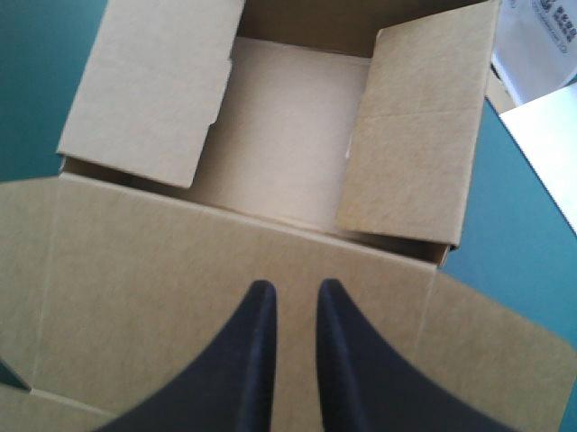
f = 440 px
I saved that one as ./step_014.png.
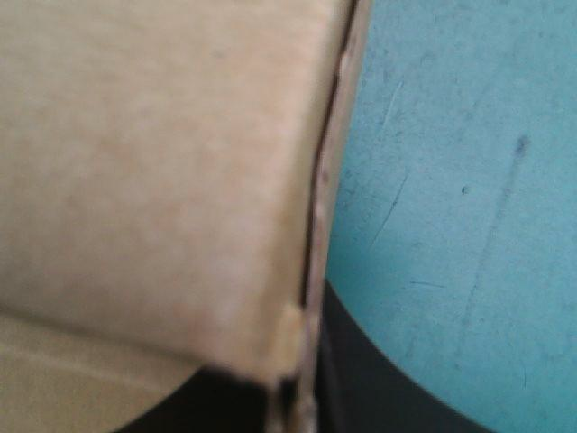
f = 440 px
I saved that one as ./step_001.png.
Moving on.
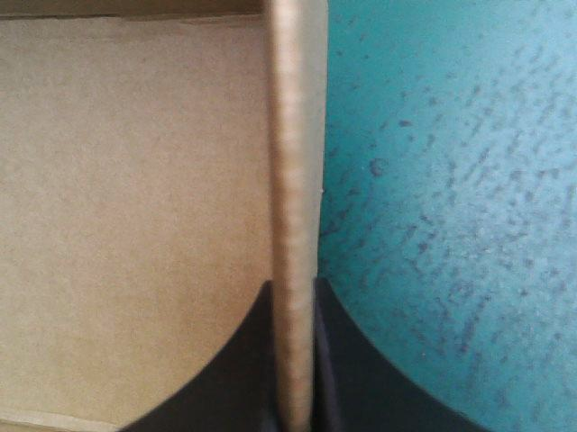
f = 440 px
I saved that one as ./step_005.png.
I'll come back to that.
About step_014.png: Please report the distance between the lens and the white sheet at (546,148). 505 millimeters
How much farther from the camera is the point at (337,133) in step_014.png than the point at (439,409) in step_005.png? 350 millimeters
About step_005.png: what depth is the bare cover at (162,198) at 172 millimeters
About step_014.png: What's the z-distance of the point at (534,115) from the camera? 515 millimeters
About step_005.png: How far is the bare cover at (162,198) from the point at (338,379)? 118 millimeters
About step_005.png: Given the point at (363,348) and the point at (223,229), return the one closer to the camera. the point at (363,348)
